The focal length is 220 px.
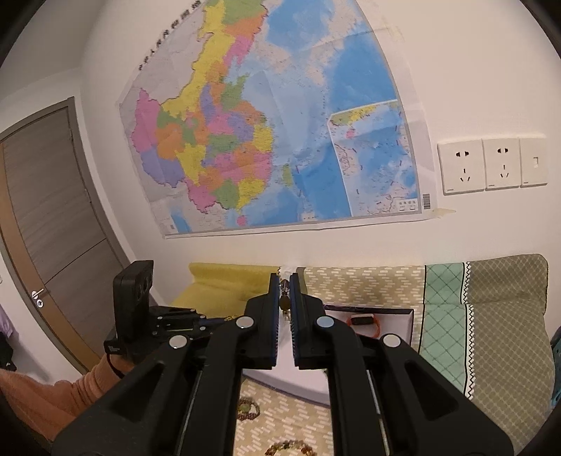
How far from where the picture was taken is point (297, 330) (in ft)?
0.253

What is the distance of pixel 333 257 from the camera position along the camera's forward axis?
1.517ft

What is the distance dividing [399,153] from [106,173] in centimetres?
147.8

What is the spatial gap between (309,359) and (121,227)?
1653 millimetres

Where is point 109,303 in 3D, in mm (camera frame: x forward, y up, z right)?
(1119, -569, -1260)

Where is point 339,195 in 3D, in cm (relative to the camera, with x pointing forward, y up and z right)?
(39.1, 5.6, 10.6)

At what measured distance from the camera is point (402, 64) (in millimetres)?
223

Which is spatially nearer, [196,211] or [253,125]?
[253,125]

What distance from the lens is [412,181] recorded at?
310 millimetres

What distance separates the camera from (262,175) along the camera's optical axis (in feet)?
1.478

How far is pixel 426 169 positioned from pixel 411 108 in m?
0.102

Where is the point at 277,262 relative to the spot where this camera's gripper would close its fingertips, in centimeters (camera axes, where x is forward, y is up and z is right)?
(42.8, -6.0, -1.4)

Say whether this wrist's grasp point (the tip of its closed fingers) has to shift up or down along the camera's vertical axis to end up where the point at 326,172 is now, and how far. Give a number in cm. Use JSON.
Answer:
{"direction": "up", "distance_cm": 13.4}

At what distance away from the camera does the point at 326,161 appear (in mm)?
371

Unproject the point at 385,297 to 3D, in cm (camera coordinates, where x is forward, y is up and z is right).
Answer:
(40.0, -15.3, 21.8)

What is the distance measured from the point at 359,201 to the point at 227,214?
34.6 centimetres

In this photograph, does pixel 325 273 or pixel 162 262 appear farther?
pixel 162 262

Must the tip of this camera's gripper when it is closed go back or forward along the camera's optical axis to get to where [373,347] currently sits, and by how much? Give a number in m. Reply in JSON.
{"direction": "back", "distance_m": 0.062}

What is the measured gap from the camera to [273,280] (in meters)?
0.117

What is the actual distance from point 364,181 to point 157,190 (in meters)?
0.709

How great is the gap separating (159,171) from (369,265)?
2.310ft

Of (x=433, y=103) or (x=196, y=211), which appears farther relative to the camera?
(x=196, y=211)

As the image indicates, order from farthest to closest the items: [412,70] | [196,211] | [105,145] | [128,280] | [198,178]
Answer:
[105,145], [196,211], [198,178], [412,70], [128,280]

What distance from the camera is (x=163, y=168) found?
0.622m

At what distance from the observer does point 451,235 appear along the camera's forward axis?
307mm

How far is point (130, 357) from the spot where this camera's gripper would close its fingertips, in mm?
206

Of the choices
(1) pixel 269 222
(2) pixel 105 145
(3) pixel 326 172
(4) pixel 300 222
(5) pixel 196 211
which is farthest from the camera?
(2) pixel 105 145
